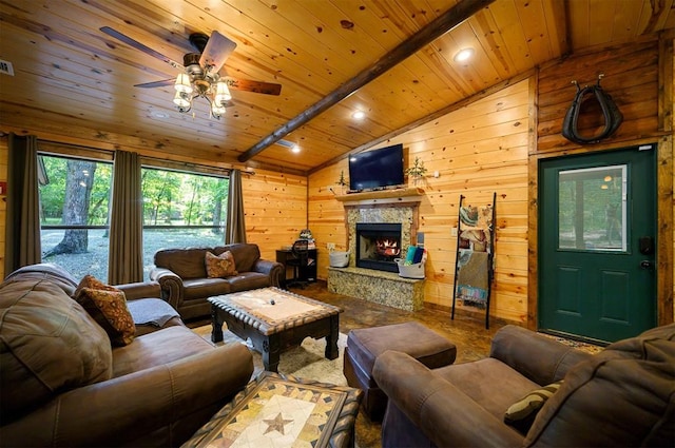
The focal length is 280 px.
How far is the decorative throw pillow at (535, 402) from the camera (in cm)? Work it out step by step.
Edges: (560, 380), (522, 433)
Physical span ≈ 21.0 cm
Span in the image = sqrt((560 - 522)^2 + (433 - 380)^2) = 65 px
Depth = focal length * physical span / span in the image = 280 * 21.0 / 65 = 90.5 cm
